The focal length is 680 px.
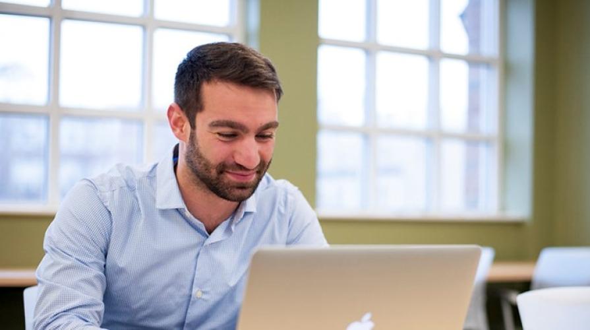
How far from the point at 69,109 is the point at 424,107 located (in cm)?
249

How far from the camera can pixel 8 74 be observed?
3840 millimetres

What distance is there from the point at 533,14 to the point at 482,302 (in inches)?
93.7

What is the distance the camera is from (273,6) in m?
4.19

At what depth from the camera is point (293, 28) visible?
4.24 meters

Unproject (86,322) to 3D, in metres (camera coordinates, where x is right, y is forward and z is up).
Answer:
(-0.41, 1.34, -0.31)

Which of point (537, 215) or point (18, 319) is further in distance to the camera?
point (537, 215)

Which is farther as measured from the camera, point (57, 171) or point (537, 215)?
point (537, 215)

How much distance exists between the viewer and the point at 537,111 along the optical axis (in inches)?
198

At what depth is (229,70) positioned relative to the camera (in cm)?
149

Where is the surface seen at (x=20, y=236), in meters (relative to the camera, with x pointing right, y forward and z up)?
(-1.46, 3.64, -0.38)

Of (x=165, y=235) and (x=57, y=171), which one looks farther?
(x=57, y=171)

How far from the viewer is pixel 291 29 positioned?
13.9 feet

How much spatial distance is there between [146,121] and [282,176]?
0.88 m

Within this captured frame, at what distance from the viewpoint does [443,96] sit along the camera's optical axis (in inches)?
198

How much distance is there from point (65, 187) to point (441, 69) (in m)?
2.78

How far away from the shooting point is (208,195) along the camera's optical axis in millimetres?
1633

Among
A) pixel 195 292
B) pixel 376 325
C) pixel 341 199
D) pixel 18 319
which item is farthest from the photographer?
pixel 341 199

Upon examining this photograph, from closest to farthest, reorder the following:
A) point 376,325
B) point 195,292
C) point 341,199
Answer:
1. point 376,325
2. point 195,292
3. point 341,199

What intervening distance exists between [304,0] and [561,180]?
2343 millimetres

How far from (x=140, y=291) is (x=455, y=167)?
12.7 feet

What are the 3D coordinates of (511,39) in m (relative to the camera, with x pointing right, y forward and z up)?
(1.65, 5.19, 0.95)

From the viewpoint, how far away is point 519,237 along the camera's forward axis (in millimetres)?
5023
